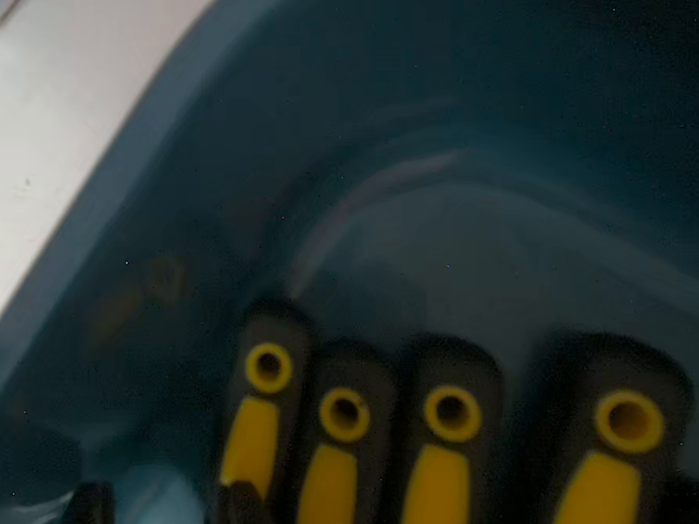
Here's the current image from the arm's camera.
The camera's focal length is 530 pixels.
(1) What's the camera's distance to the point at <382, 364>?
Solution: The point at <382, 364> lies at roughly 112 mm from the camera.
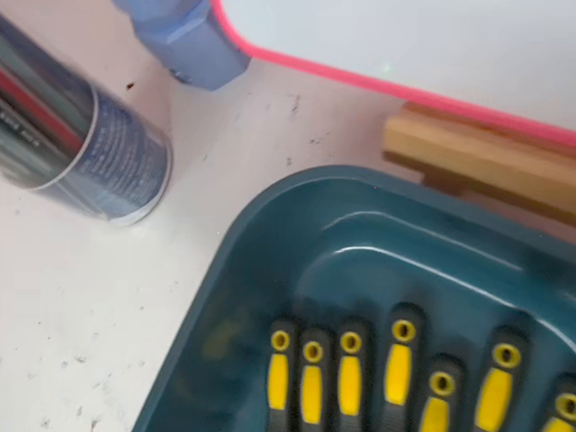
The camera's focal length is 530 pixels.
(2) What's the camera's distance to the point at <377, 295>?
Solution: The point at <377, 295> lies at roughly 254 mm from the camera.
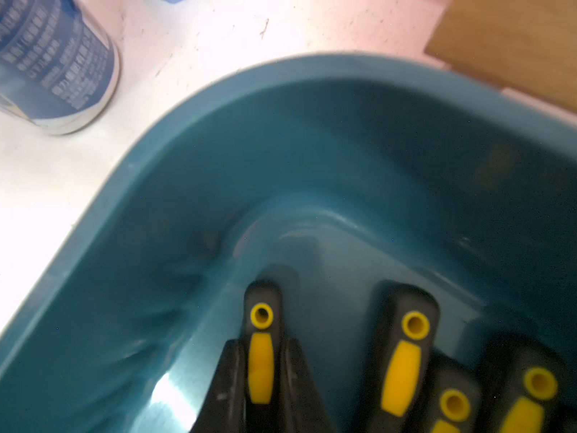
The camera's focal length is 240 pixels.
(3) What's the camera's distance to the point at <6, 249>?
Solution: The point at <6, 249> lies at roughly 111 mm from the camera.
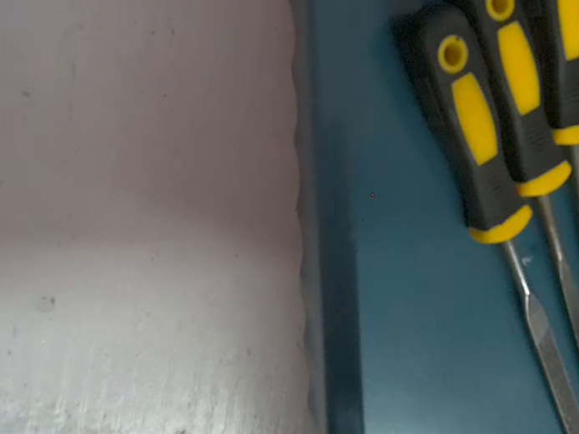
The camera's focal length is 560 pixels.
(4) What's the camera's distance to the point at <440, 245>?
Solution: The point at <440, 245> lies at roughly 155 mm from the camera.
